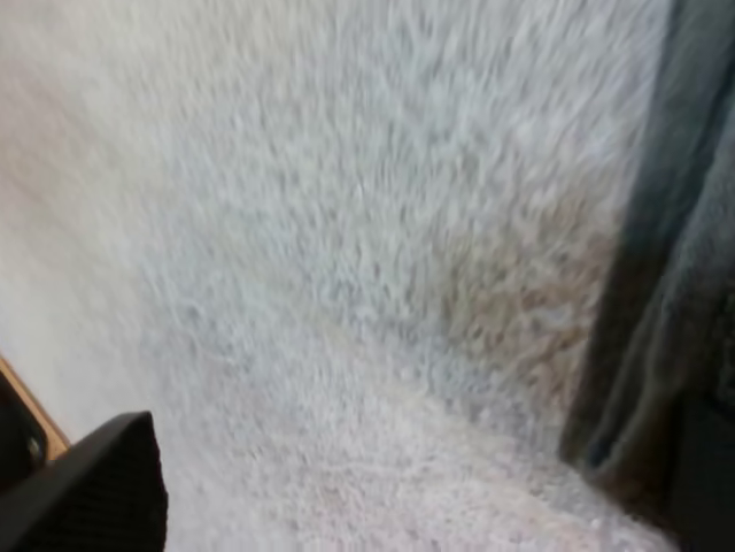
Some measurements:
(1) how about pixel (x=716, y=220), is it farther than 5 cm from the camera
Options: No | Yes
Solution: Yes
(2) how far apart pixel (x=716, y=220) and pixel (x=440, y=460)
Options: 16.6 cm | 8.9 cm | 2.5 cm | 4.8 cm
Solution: 8.9 cm
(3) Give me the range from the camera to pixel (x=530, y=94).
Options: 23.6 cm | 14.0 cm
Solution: 14.0 cm
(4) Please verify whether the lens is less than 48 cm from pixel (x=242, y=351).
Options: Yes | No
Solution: Yes
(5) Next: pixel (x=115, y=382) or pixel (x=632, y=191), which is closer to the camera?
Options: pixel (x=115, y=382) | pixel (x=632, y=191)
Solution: pixel (x=632, y=191)
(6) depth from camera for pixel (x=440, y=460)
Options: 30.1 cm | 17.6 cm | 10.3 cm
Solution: 17.6 cm
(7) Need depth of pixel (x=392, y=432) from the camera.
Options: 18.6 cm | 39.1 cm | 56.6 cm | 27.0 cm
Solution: 18.6 cm
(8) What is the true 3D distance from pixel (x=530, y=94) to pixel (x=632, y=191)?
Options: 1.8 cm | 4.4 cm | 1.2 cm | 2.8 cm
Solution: 2.8 cm
